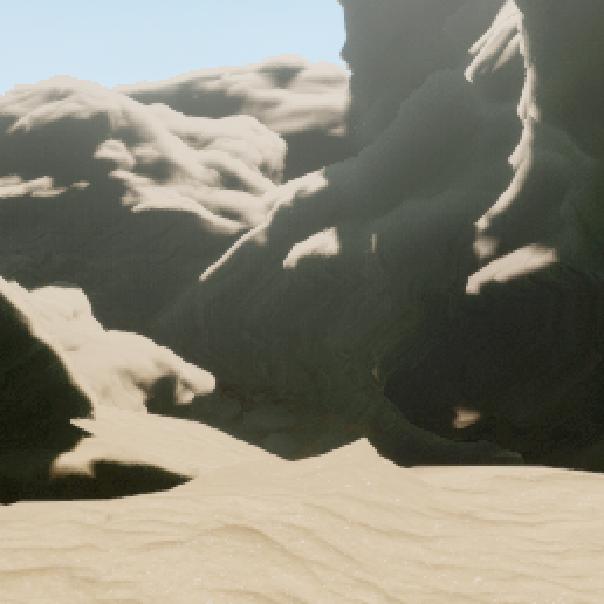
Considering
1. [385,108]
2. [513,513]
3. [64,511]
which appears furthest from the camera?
[385,108]

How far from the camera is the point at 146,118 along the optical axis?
6693 centimetres

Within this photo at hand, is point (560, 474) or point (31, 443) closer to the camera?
point (560, 474)

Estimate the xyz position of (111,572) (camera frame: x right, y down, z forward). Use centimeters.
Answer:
(-75, 100, 297)

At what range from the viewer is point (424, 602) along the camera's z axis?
3.27m

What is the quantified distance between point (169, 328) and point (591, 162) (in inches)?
1603

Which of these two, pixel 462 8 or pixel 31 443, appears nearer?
pixel 31 443

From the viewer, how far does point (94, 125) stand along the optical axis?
60.6m

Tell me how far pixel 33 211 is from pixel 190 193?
16914 millimetres

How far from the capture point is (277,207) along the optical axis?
61.8 m

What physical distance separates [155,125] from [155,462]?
57.9 metres

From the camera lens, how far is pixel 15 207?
5308 cm

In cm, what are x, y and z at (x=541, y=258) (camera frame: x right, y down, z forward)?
(920, -203, 3159)

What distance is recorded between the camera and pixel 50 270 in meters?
62.3

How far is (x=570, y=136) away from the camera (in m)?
28.0

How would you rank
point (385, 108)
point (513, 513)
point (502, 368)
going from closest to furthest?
point (513, 513) < point (502, 368) < point (385, 108)

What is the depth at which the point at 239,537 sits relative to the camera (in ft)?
11.1

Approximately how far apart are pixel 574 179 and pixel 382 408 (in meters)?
20.7

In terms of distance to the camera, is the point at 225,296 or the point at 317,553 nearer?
the point at 317,553

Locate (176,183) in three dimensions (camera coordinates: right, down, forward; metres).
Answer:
(-11.62, -11.01, 66.74)

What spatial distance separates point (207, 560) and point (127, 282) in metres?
67.2

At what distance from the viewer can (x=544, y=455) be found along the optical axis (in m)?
31.7

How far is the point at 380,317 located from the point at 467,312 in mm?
8389
